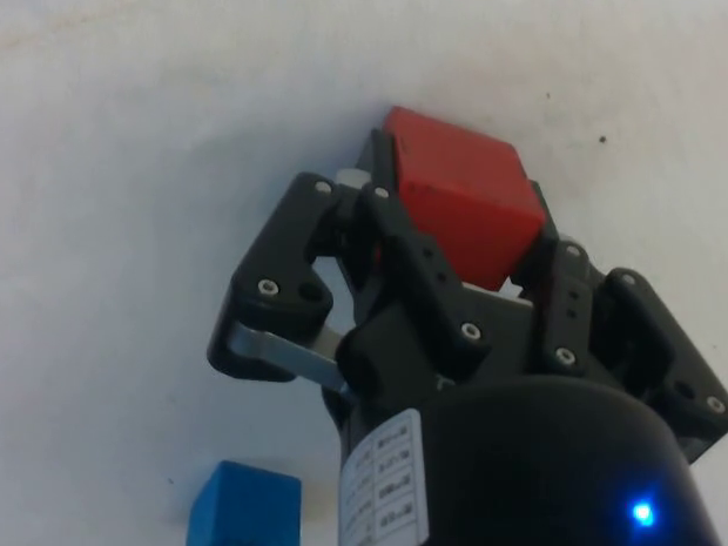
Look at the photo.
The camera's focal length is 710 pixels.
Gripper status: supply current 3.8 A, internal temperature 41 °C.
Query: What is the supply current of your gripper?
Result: The gripper's supply current is 3.8 A.
Query: Find the real distance, not the image one, between the red cube seen at (462,208) and the blue cube seen at (242,511).
Result: Just about 24.1 cm.
Query: Compute the depth of the surface at (546,29) in camera coordinates.
Result: Maybe 25.4 cm.
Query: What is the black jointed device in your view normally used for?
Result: It is a gripper, normally used for grasping, holding and moving objects.
Query: From where this photo was taken, how far away is the surface at (604,243)?
Result: It's about 31.7 cm away.
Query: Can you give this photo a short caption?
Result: A black robotic gripper holds a red block above a pale surface, with a blue block nearby.
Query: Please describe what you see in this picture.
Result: Your black gripper has a red block between its fingers over a whitish surface, while a blue block sits at the bottom edge of the view and a small blue light glows on the gripper's body.
